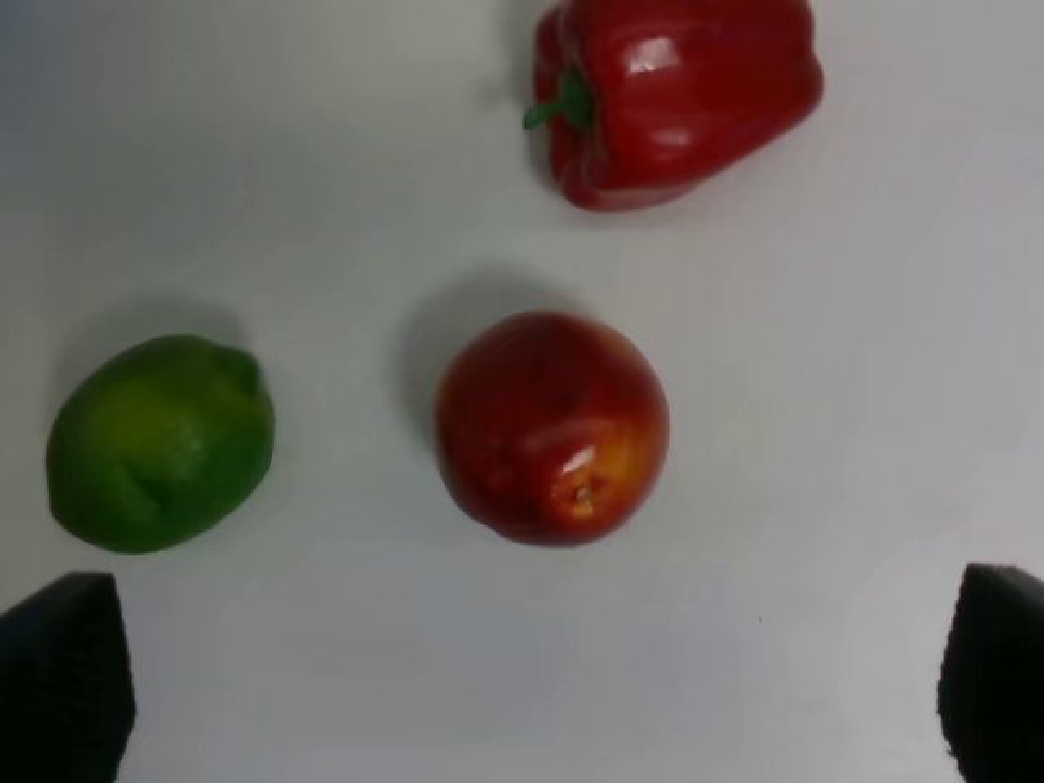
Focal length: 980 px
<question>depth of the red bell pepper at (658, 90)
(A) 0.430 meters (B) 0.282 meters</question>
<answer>B</answer>
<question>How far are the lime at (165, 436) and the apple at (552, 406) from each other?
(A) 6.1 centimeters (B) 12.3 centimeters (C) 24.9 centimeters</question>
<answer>B</answer>
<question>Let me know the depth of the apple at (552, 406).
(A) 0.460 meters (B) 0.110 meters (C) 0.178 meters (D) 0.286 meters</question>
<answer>D</answer>
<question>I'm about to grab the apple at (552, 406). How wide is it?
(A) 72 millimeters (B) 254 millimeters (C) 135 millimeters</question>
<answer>A</answer>
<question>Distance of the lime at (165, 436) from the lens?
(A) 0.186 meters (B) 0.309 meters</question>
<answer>B</answer>
